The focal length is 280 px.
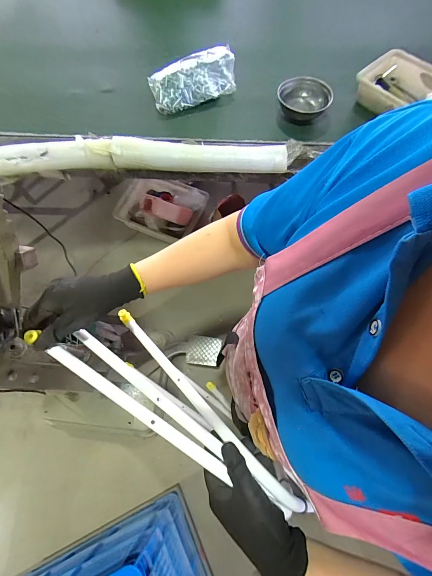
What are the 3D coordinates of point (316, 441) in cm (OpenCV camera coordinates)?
(7.9, 12.0, 22.3)

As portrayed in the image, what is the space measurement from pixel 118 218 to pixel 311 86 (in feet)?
4.092

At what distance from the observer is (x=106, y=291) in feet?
1.231

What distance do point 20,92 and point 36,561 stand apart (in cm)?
178.3

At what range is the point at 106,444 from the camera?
1.309m

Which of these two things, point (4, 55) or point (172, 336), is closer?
point (4, 55)

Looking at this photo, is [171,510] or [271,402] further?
[171,510]

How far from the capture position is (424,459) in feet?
0.485

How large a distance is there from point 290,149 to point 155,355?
2.145ft

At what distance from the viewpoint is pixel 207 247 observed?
401mm

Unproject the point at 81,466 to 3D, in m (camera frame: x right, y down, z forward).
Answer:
(-0.611, 0.811, 1.295)

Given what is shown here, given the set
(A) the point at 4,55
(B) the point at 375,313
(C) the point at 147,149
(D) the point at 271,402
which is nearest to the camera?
(B) the point at 375,313

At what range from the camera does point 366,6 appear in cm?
113.3

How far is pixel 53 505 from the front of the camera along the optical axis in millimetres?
1231

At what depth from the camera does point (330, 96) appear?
2.700 ft

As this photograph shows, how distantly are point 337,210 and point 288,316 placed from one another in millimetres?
96

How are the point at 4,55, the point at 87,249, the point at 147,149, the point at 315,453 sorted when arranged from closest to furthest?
the point at 315,453 < the point at 147,149 < the point at 4,55 < the point at 87,249

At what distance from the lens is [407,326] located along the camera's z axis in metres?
0.185

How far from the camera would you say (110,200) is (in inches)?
78.25

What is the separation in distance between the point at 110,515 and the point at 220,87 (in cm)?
171.9

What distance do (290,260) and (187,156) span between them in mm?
666

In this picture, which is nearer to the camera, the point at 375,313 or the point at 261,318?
the point at 375,313

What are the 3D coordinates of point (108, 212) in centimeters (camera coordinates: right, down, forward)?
(-70.9, -50.1, 187.7)
